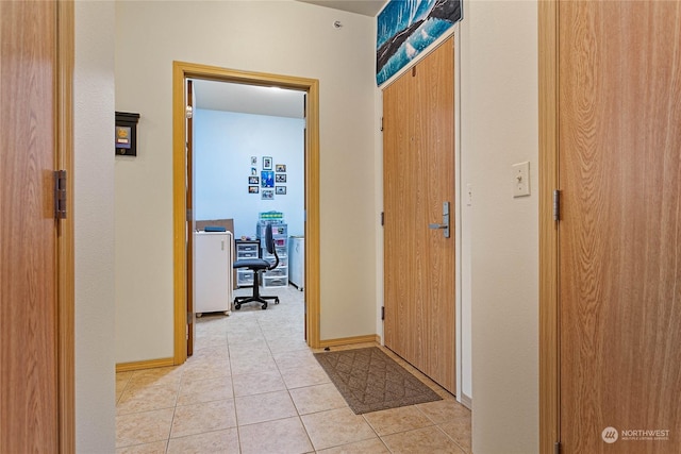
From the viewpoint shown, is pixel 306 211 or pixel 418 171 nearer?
pixel 418 171

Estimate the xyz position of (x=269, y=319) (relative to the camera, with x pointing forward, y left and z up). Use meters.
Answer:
(3.67, 0.75, -0.98)

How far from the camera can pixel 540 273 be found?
1.09 m

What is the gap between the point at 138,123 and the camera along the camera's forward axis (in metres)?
2.40

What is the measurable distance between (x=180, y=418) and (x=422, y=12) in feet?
9.14

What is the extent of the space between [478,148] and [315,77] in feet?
6.11

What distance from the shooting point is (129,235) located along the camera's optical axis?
2398 millimetres

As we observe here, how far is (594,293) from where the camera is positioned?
0.93 m

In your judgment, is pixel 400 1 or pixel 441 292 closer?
pixel 441 292

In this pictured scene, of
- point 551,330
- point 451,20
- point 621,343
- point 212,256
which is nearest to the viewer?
point 621,343

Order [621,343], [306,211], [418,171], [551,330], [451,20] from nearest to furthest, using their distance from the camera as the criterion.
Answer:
1. [621,343]
2. [551,330]
3. [451,20]
4. [418,171]
5. [306,211]

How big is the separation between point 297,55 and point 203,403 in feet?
8.32

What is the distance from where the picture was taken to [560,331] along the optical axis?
1027mm

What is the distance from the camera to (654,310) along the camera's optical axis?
795 mm

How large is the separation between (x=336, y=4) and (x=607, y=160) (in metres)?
2.62

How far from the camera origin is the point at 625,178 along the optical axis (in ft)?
2.79

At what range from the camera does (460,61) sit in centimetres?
192

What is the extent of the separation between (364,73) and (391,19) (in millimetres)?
445

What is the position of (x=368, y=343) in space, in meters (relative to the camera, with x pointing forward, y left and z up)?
(2.91, -0.24, -0.98)

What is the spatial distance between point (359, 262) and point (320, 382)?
3.48 feet

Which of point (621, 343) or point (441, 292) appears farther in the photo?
point (441, 292)

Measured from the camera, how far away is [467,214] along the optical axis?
188cm

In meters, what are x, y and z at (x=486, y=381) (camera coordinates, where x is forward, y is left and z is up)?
(1.30, -0.55, -0.58)
